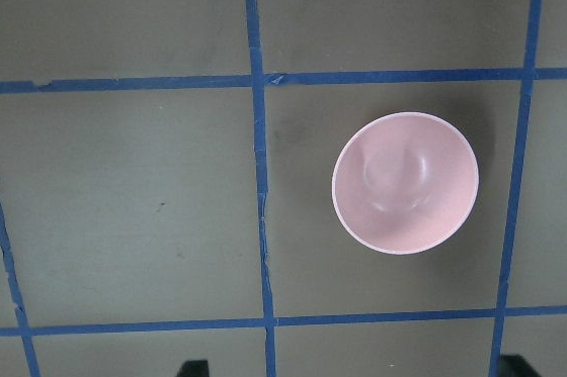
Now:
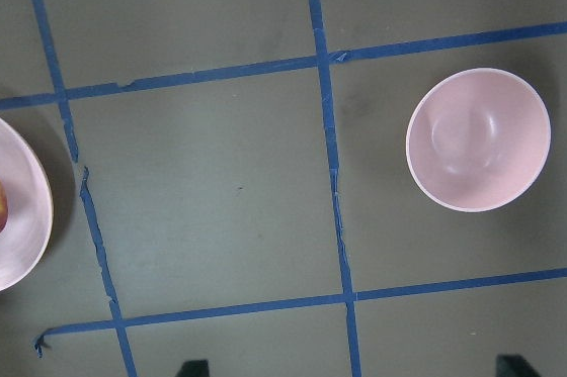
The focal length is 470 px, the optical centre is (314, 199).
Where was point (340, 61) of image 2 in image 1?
[276, 83]
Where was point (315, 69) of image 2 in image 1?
[249, 89]
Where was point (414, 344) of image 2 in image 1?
[332, 372]
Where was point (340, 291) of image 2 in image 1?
[261, 315]
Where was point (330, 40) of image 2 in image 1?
[267, 61]
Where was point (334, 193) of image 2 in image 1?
[261, 218]
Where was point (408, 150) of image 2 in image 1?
[334, 187]
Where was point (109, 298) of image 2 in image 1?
[16, 305]
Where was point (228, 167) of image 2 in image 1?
[150, 181]
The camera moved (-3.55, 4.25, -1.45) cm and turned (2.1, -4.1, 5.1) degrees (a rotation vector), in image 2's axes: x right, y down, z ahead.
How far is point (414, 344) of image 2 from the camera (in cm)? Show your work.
Same point in image 1: (332, 372)
Lens distortion: small
Corrected for the turn = (332, 372) rotated by (-2.1, 4.1, -5.1) degrees = (383, 389)
Parallax in y = 389 - 344 = 45 px
Pixels from centre = 389 - 199 = 190 px
Depth = (focal length · move down - pixels from centre · move ahead) / parallax = (470 · 4.25 - 190 · (-1.45)) / 45 = (1997.5 - (-275.5)) / 45 = 2273 / 45 = 50.5 cm
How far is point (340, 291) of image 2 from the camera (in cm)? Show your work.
Same point in image 1: (261, 315)
Lens distortion: small
Corrected for the turn = (261, 315) rotated by (-2.1, 4.1, -5.1) degrees = (306, 336)
Parallax in y = 336 - 291 = 45 px
Pixels from centre = 336 - 199 = 137 px
Depth = (focal length · move down - pixels from centre · move ahead) / parallax = (470 · 4.25 - 137 · (-1.45)) / 45 = (1997.5 - (-198.65)) / 45 = 2196.15 / 45 = 48.8 cm
